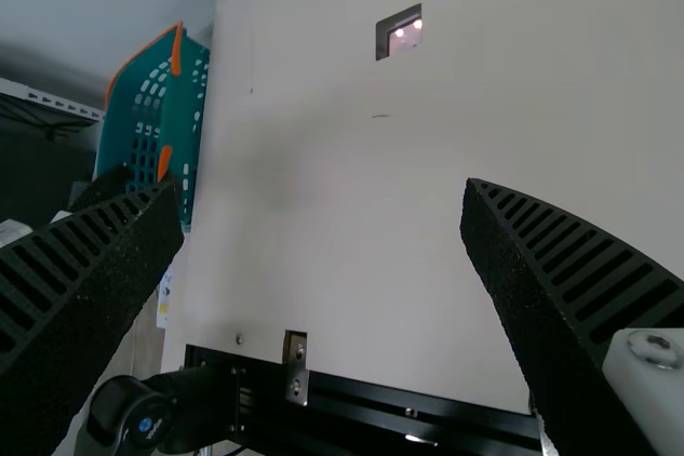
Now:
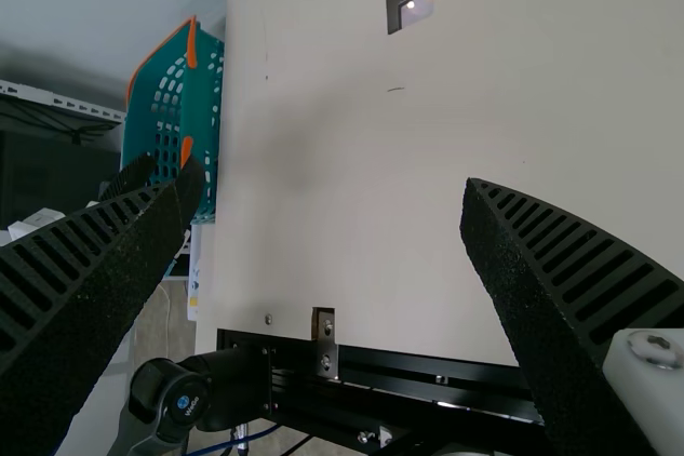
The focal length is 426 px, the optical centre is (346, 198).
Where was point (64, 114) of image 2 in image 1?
[39, 108]
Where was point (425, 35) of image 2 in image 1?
[412, 64]
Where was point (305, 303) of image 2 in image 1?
[278, 324]
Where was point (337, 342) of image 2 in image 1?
[308, 367]
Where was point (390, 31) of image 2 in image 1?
[378, 57]
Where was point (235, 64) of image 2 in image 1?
[219, 75]
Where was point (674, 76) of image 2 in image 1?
[651, 129]
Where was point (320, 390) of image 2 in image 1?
[288, 415]
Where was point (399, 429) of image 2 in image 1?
out of view
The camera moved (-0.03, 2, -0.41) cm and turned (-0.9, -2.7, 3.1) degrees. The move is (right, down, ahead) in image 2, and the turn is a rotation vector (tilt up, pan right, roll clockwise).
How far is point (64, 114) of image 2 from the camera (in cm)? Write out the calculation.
Match in image 1: (39, 108)
Lens distortion: small
Corrected for the turn = (39, 108) rotated by (0.9, 2.7, -3.1) degrees = (63, 120)
Parallax in y = 120 − 114 = 6 px, too small to triangulate
Estimated depth ≈ 121.6 cm
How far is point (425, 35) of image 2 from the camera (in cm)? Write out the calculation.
Match in image 1: (412, 64)
Lens distortion: small
Corrected for the turn = (412, 64) rotated by (0.9, 2.7, -3.1) degrees = (425, 52)
Parallax in y = 52 − 35 = 17 px
Pixels from centre = 52 − 198 = -146 px
Depth = (focal length × move down − pixels from centre × move ahead) / parallax = (426 × 2 − (-146) × (-0.41)) / 17 = (852 − 59.86) / 17 = 792.14 / 17 = 46.6 cm
